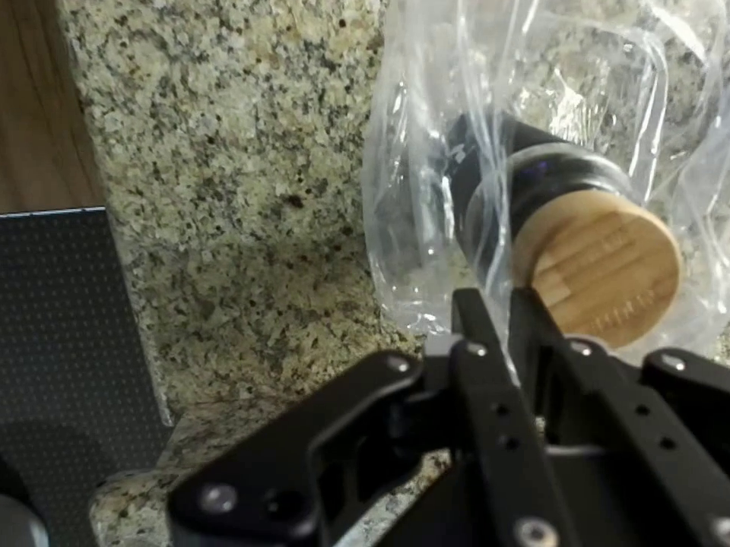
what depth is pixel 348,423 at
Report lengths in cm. 10.1 cm
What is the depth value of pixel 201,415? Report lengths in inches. 17.2 in
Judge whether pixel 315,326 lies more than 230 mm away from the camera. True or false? true
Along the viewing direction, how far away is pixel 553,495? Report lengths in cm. 7.4 cm
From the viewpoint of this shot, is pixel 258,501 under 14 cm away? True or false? true
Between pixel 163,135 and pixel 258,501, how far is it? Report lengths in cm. 34.2 cm
